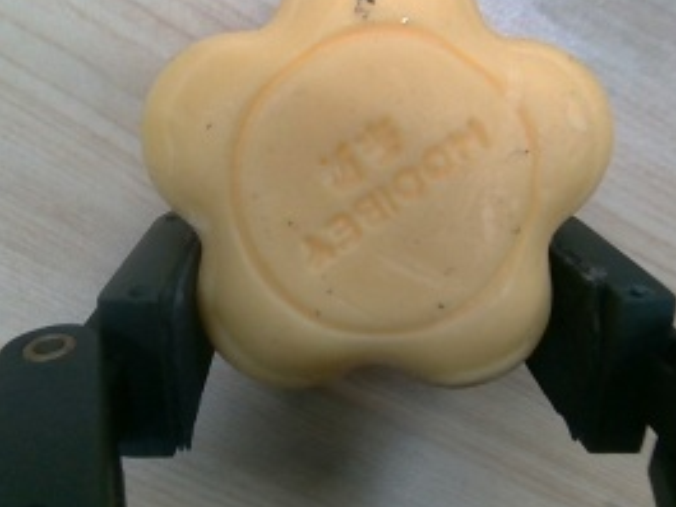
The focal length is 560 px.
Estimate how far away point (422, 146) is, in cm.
6.9
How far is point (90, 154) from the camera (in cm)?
11.2
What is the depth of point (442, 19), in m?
0.07
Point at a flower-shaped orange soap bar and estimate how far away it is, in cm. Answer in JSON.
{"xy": [378, 138], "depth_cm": 6.9}
